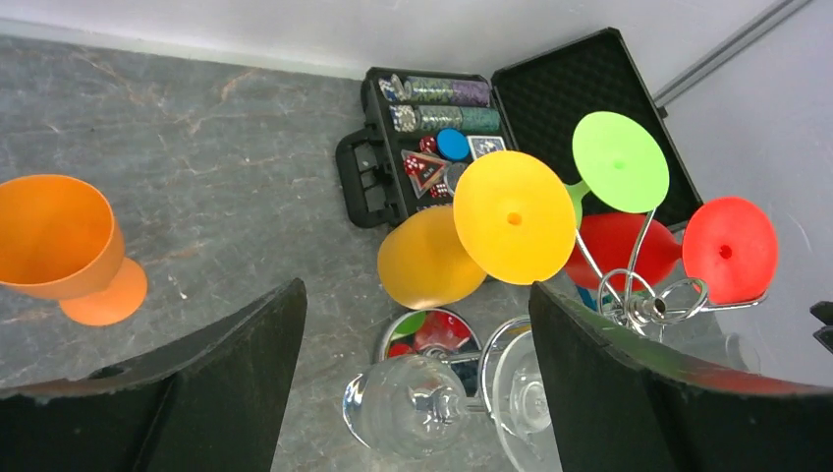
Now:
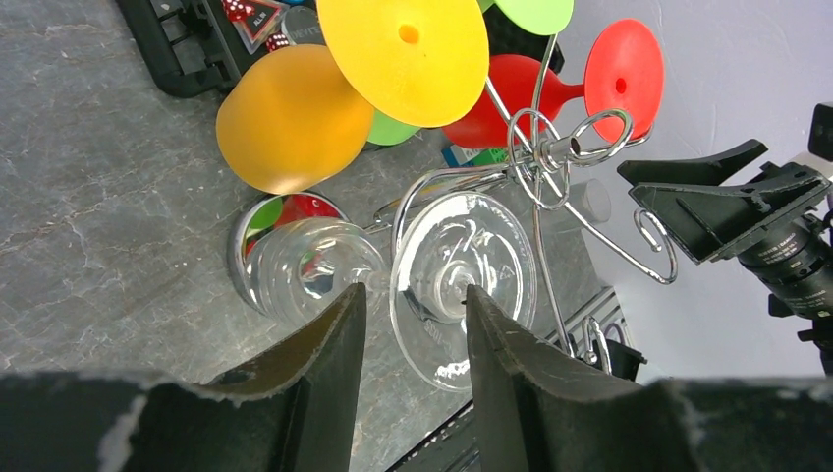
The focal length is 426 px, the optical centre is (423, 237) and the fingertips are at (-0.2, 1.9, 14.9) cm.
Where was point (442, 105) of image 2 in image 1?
[534, 269]
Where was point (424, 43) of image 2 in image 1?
[525, 225]
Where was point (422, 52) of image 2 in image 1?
[523, 231]
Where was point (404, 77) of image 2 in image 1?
[507, 248]
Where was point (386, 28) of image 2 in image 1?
[497, 214]
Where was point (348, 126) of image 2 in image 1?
[471, 268]
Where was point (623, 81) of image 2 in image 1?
[728, 247]
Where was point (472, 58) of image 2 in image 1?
[561, 237]
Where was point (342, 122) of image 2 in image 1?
[466, 265]
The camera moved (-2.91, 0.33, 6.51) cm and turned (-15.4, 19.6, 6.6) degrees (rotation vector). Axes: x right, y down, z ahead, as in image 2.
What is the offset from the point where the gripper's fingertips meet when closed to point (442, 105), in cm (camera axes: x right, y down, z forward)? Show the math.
In image 1: (534, 269)
Lens distortion: small
Without the rotation = (534, 269) rotated by (15.4, -19.6, -6.6) degrees = (382, 149)
Parallax in x = 382 − 442 = -60 px
Pixels from centre = 382 − 423 = -41 px
Depth = (focal length × move right − pixels from centre × move ahead) / parallax = (426 × (-2.91) − (-41) × 6.51) / (-60) = (-1239.66 − (-266.91)) / (-60) = -972.75 / (-60) = 16.2 cm
Right of the camera = (x − centre x) × depth / focal length = (442 − 423) × 16.2 / 426 = 0.7 cm
Down from the camera = (y − centre y) × depth / focal length = (105 − 237) × 16.2 / 426 = -5.0 cm
Offset = (right, down, depth) − fingertips = (0.7, -5.0, 16.2) − (-0.2, 1.9, 14.9) = (0.9, -6.9, 1.3) cm
If I closed now, would that point be between the fingertips? no
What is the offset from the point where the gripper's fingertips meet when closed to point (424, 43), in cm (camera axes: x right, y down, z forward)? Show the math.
In image 1: (525, 225)
Lens distortion: small
Without the rotation = (525, 225) rotated by (15.4, -19.6, -6.6) degrees = (369, 104)
Parallax in y = 104 − 43 = 61 px
Pixels from centre = 104 − 237 = -133 px
Depth = (focal length × move down − pixels from centre × move ahead) / parallax = (426 × 0.33 − (-133) × 6.51) / 61 = (140.58 − (-865.83)) / 61 = 1006.41 / 61 = 16.5 cm
Right of the camera = (x − centre x) × depth / focal length = (424 − 423) × 16.5 / 426 = 0.0 cm
Down from the camera = (y − centre y) × depth / focal length = (43 − 237) × 16.5 / 426 = -7.5 cm
Offset = (right, down, depth) − fingertips = (0.0, -7.5, 16.5) − (-0.2, 1.9, 14.9) = (0.2, -9.4, 1.6) cm
If I closed now, would that point be between the fingertips? no
